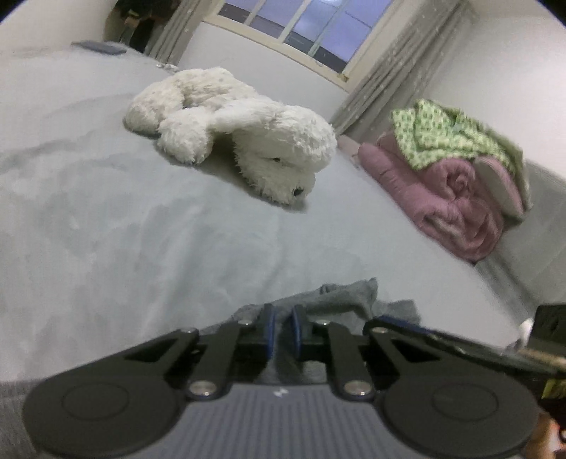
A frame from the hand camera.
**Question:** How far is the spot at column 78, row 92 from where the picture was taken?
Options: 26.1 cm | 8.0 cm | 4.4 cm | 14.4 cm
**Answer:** 26.1 cm

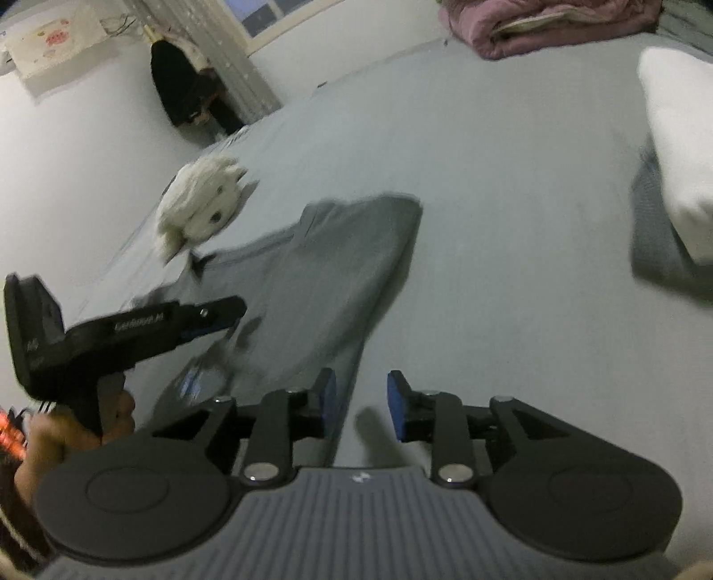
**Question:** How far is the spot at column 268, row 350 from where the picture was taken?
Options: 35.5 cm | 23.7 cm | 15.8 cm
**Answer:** 23.7 cm

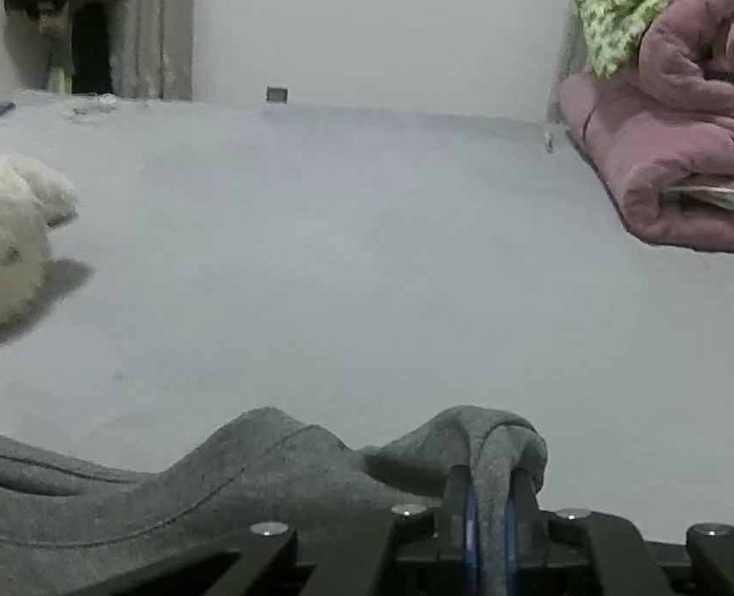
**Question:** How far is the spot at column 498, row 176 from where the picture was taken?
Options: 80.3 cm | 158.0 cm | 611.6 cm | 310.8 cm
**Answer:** 80.3 cm

